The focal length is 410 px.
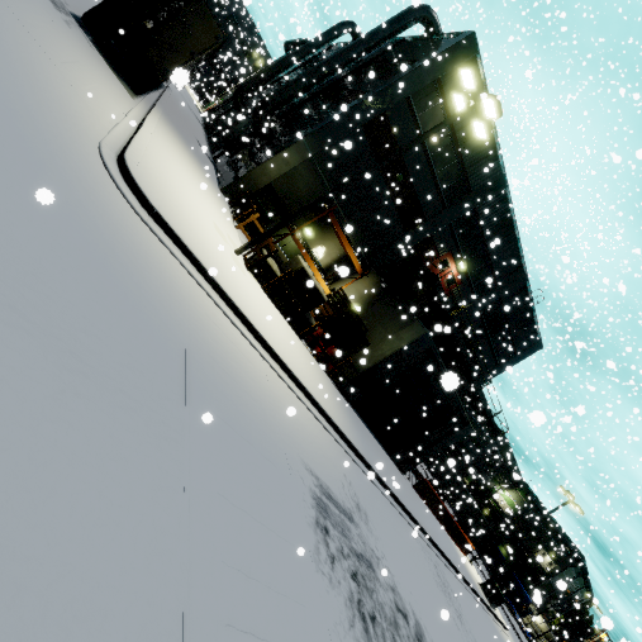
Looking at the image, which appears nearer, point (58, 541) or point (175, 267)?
point (58, 541)

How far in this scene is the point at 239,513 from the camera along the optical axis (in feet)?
17.1

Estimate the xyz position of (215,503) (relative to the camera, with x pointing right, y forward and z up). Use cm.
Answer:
(-120, 483, -210)

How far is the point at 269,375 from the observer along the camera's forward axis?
10182 mm

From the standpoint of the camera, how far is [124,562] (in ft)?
10.6

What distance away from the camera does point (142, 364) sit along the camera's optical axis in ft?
16.6

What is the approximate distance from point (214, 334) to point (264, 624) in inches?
197

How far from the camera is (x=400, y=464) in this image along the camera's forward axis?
23.3 metres

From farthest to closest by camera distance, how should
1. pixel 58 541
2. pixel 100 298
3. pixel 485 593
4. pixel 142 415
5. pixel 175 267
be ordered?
1. pixel 485 593
2. pixel 175 267
3. pixel 100 298
4. pixel 142 415
5. pixel 58 541

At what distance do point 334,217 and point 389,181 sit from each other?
4463 millimetres

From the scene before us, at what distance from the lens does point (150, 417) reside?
461 cm

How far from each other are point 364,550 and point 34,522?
8.01 m

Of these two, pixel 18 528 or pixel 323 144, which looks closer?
pixel 18 528

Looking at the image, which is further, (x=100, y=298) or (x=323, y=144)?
(x=323, y=144)

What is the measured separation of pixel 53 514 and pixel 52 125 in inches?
251

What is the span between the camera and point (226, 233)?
47.9 ft

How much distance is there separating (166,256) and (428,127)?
18.7 m

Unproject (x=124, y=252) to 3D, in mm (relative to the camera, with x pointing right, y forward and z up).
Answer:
(-3045, 6440, 1084)

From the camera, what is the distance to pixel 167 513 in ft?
13.1

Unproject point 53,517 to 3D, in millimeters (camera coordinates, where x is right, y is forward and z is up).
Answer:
(-1826, 2918, -1339)

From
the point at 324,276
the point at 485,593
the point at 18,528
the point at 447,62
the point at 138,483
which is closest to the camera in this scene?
the point at 18,528

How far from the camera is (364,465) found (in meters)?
14.9

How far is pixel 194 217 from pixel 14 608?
33.1ft
